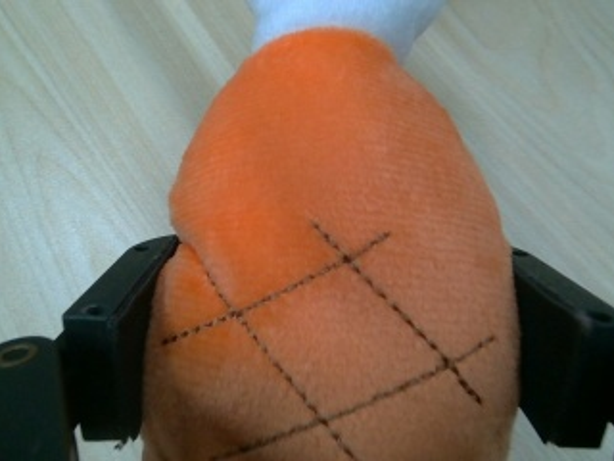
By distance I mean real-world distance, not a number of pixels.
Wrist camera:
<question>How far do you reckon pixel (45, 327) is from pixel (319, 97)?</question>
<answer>12.6 cm</answer>
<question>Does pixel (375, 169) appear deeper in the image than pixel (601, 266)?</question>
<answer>Nope.</answer>
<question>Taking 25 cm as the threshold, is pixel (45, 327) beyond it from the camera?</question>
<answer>Nope.</answer>
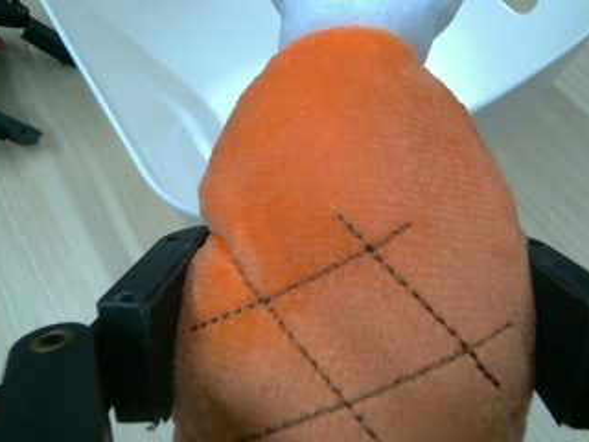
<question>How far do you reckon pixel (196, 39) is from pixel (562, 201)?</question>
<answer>30.3 cm</answer>
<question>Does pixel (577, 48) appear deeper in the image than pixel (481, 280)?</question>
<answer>Yep.</answer>
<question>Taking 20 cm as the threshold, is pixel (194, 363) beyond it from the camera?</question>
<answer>Nope.</answer>
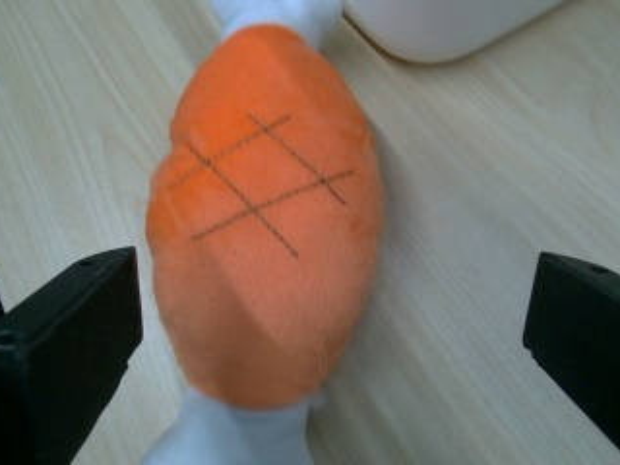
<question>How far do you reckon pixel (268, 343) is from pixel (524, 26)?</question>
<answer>17.9 cm</answer>
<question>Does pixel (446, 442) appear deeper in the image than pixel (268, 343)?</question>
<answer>Yep.</answer>
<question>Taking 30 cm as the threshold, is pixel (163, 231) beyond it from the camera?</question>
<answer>Nope.</answer>
